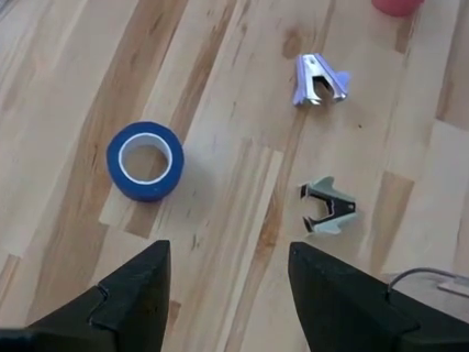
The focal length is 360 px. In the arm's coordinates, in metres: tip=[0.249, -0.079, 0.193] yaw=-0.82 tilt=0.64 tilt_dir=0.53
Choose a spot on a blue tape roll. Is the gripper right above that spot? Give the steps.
Blue tape roll: at (145, 133)
Going straight down, the gripper lands at: (173, 287)
Error right in the image: about -0.027 m
Error up in the image: about 0.119 m
Image right, in the arm's axes = (cos(yaw), sin(yaw)) = (cos(-0.82), sin(-0.82)) = (0.682, -0.731)
Image up, in the arm's axes = (-sin(yaw), cos(yaw)) = (0.731, 0.682)
Move = error right * image right + error up * image up = -0.027 * (0.682, -0.731) + 0.119 * (0.731, 0.682) = (0.069, 0.101) m
Goal = tip + move = (0.249, -0.079) + (0.069, 0.101) = (0.318, 0.022) m
Length of the move = sqrt(0.069^2 + 0.101^2) = 0.122 m
Lined up (within 0.02 m)? 0.122 >= 0.02, so no
